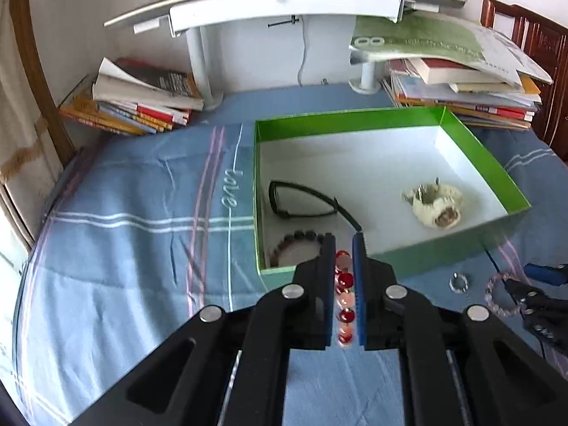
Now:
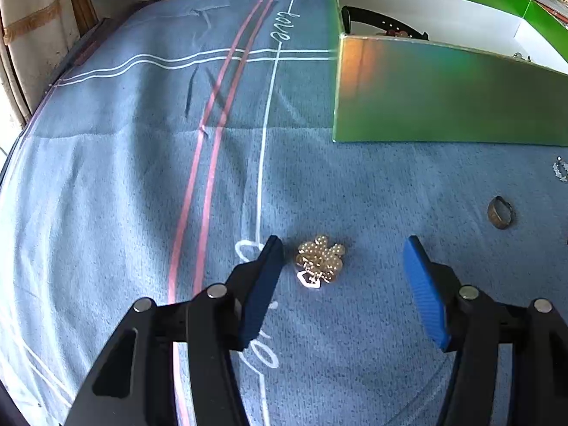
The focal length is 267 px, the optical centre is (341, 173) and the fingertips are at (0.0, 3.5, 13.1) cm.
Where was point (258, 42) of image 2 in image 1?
[213, 209]
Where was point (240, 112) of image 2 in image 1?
[212, 281]
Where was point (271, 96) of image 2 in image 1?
[230, 267]
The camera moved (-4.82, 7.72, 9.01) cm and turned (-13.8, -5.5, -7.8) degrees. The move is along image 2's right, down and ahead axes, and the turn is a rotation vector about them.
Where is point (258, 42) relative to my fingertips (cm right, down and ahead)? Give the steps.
Same point in image 1: (213, 209)
Lens distortion: too large to triangulate
Estimated depth ≈ 22.6 cm
Right of the camera ≈ -8.1 cm
Down from the camera ≈ -12.7 cm
From the fingertips = (right, down, depth) − fingertips = (-8.1, -12.7, 22.6) − (0.0, 3.5, 13.1) = (-8.1, -16.2, 9.5) cm
If I closed now, would that point be between the fingertips? no
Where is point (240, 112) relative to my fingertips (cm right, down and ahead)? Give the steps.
Same point in image 1: (212, 281)
Lens distortion: too large to triangulate
Estimated depth ≈ 17.5 cm
Right of the camera ≈ -7.1 cm
Down from the camera ≈ -4.3 cm
From the fingertips = (right, down, depth) − fingertips = (-7.1, -4.3, 17.5) − (0.0, 3.5, 13.1) = (-7.1, -7.8, 4.4) cm
If I closed now, would that point be between the fingertips? no
